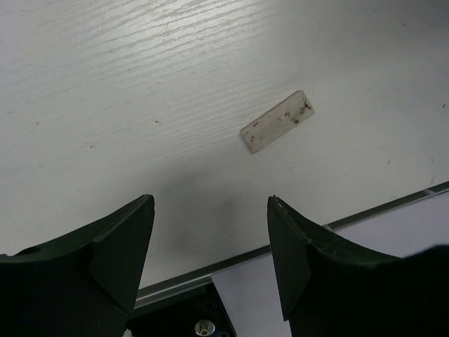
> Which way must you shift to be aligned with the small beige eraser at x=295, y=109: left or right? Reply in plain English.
To center on the small beige eraser at x=295, y=109, the arm must translate right.
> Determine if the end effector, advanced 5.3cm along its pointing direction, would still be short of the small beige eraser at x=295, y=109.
yes
